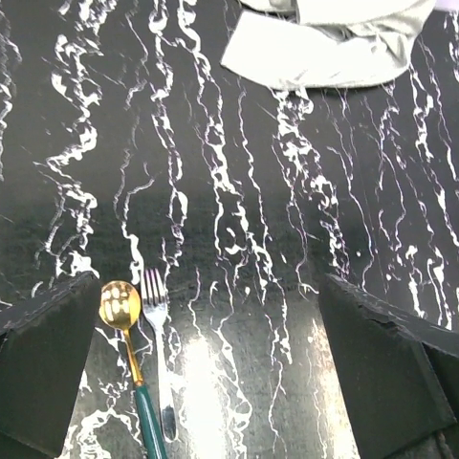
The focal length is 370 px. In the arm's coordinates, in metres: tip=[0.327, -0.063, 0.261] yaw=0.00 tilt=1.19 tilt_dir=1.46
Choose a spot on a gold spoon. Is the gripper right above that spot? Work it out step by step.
Gold spoon: pixel (120, 300)
Where the gripper would land: (153, 322)
Error right in the picture ≈ -0.033 m
Error up in the picture ≈ 0.019 m
Picture right, in the arm's axes = (cos(yaw), sin(yaw)) = (cos(0.00), sin(0.00)) = (1.000, 0.000)
Picture up, in the arm's axes = (-sin(yaw), cos(yaw)) = (0.000, 1.000)
Move = error right * picture right + error up * picture up = -0.033 * (1.000, 0.000) + 0.019 * (0.000, 1.000) = (-0.033, 0.019) m
New position = tip + move = (0.327, -0.063) + (-0.033, 0.019) = (0.294, -0.044) m
Distance to move = sqrt((-0.033)^2 + 0.019^2) = 0.038 m
Lined up (within 0.02 m)? 0.038 >= 0.02, so no
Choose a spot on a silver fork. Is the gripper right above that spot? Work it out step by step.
Silver fork: pixel (154, 295)
Where the gripper would land: (153, 322)
Error right in the picture ≈ 0.000 m
Error up in the picture ≈ 0.027 m
Picture right, in the arm's axes = (cos(yaw), sin(yaw)) = (cos(0.00), sin(0.00)) = (1.000, 0.000)
Picture up, in the arm's axes = (-sin(yaw), cos(yaw)) = (0.000, 1.000)
Move = error right * picture right + error up * picture up = 0.000 * (1.000, 0.000) + 0.027 * (0.000, 1.000) = (0.000, 0.027) m
New position = tip + move = (0.327, -0.063) + (0.000, 0.027) = (0.327, -0.036) m
Distance to move = sqrt(0.000^2 + 0.027^2) = 0.027 m
Lined up (within 0.02 m)? 0.027 >= 0.02, so no
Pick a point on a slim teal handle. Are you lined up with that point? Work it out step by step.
Slim teal handle: pixel (152, 434)
Where the gripper would land: (153, 322)
Error right in the picture ≈ 0.005 m
Error up in the picture ≈ -0.101 m
Picture right, in the arm's axes = (cos(yaw), sin(yaw)) = (cos(0.00), sin(0.00)) = (1.000, 0.000)
Picture up, in the arm's axes = (-sin(yaw), cos(yaw)) = (0.000, 1.000)
Move = error right * picture right + error up * picture up = 0.005 * (1.000, 0.000) + (-0.101) * (0.000, 1.000) = (0.005, -0.101) m
New position = tip + move = (0.327, -0.063) + (0.005, -0.101) = (0.332, -0.164) m
Distance to move = sqrt(0.005^2 + (-0.101)^2) = 0.101 m
Lined up (within 0.02 m)? 0.101 >= 0.02, so no
